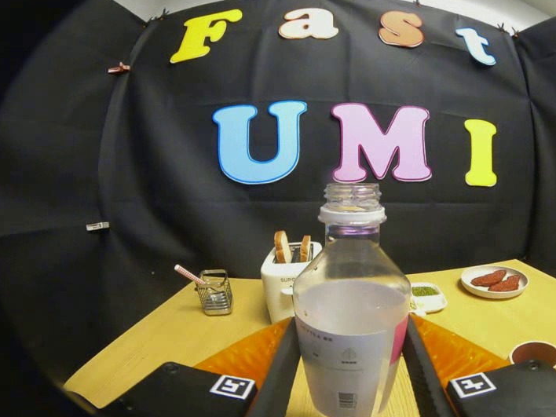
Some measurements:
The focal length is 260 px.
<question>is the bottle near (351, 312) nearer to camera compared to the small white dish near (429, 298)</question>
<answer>yes</answer>
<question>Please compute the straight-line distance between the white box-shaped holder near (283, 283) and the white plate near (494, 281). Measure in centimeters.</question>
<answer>Close to 56 cm.</answer>
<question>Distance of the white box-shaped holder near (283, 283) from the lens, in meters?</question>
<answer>Somewhere near 0.45 m.</answer>
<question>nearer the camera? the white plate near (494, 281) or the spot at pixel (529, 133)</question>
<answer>The white plate near (494, 281) is the nearer one.</answer>
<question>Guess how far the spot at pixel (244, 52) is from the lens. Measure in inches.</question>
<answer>The spot at pixel (244, 52) sits about 31 in away.</answer>
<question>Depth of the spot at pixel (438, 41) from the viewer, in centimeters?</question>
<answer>Approximately 71 cm.</answer>
